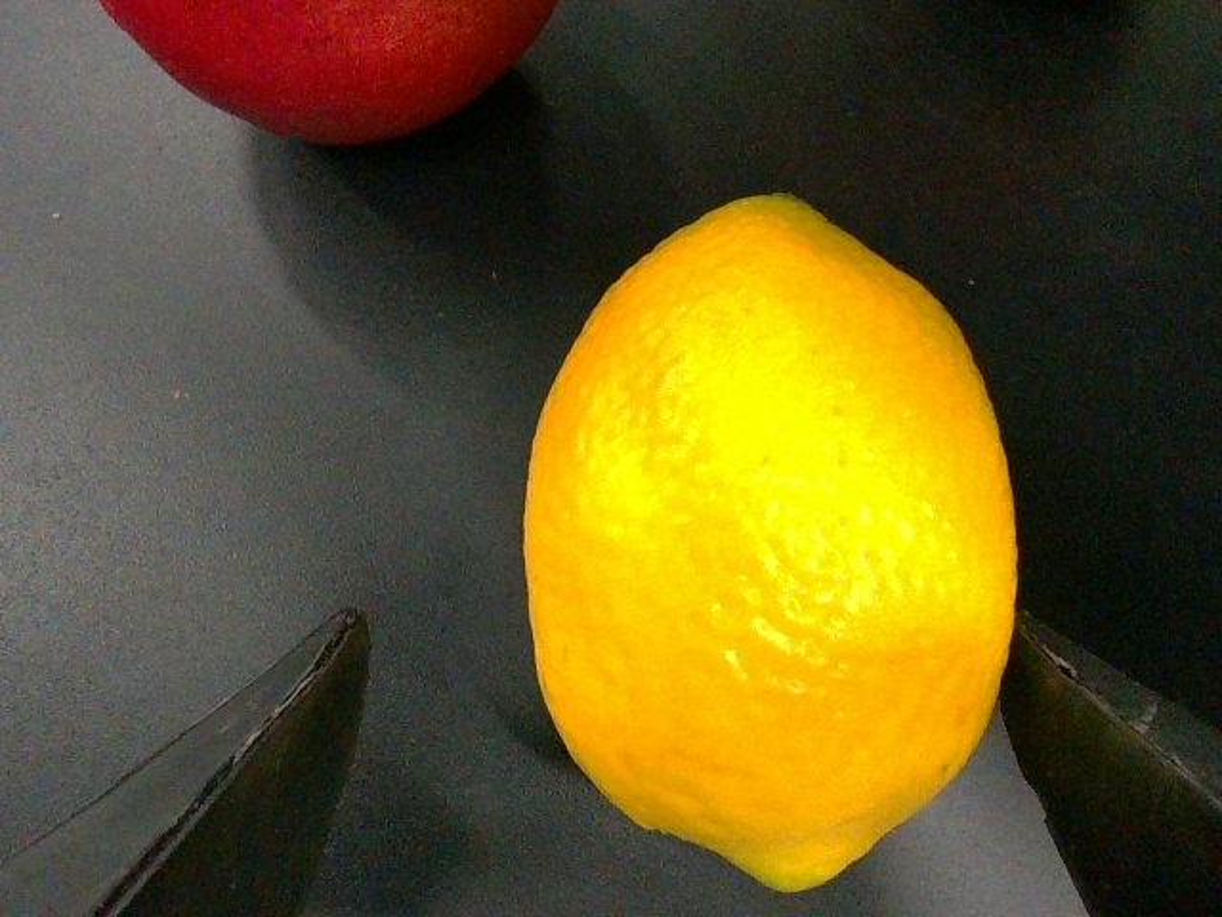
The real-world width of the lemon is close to 65 millimetres.
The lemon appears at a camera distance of 78 millimetres.
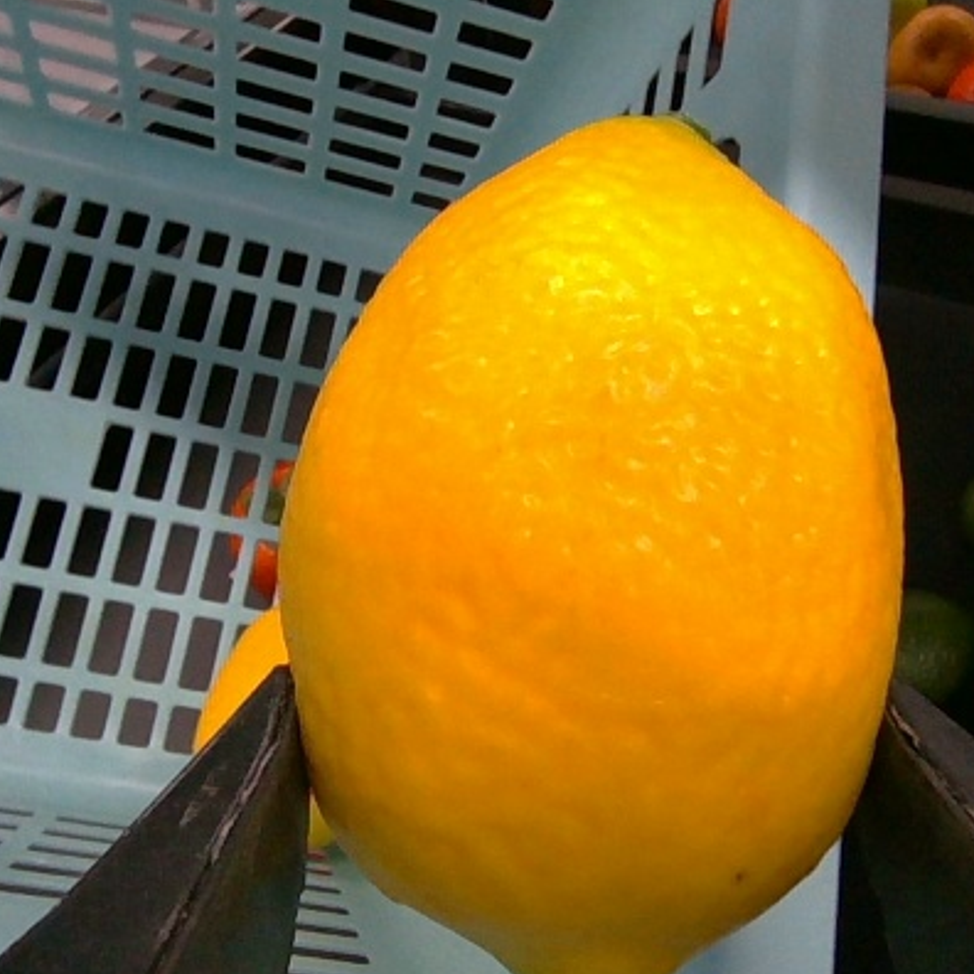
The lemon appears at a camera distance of 71 millimetres.
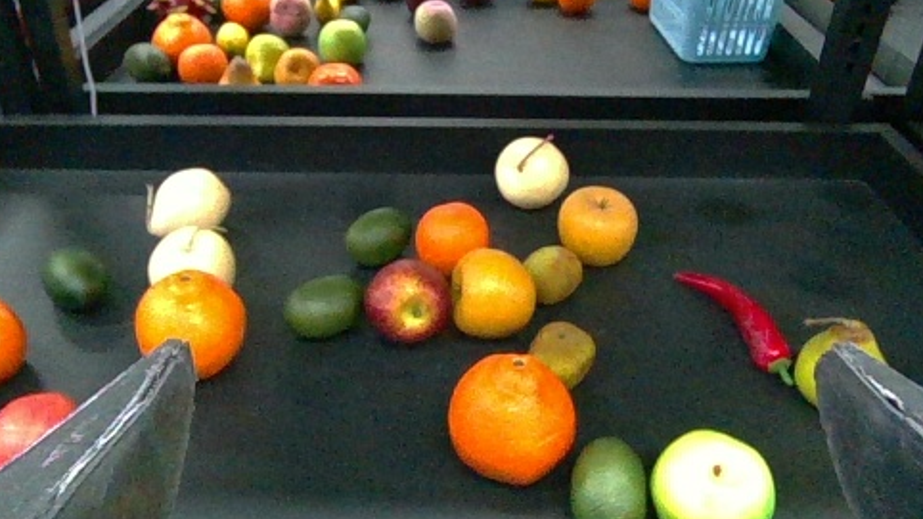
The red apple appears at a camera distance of 713 millimetres.
